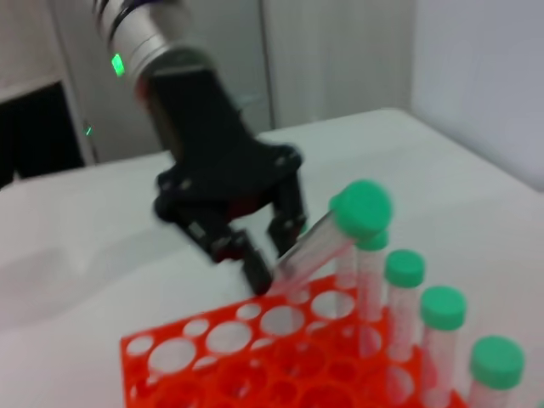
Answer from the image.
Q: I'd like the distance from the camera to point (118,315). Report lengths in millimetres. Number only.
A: 467
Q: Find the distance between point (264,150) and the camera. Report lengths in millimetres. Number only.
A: 307
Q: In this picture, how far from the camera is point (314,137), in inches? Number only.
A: 31.2
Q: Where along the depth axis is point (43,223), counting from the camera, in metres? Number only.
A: 0.623
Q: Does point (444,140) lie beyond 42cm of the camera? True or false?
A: true
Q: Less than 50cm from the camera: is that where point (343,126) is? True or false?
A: false
